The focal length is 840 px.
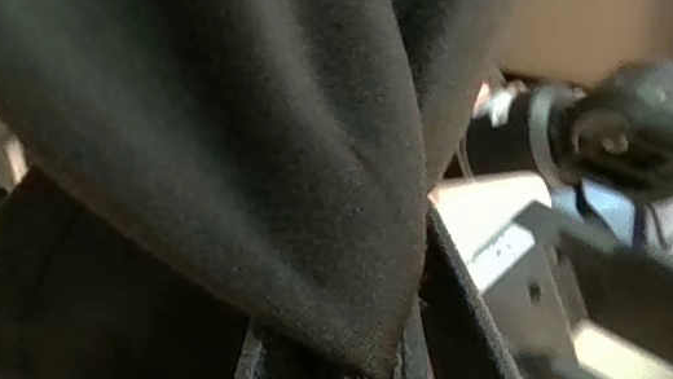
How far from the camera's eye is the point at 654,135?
0.55 m

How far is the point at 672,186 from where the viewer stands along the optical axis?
1.817 ft

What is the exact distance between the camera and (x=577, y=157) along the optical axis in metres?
0.59

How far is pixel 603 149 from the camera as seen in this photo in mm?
573
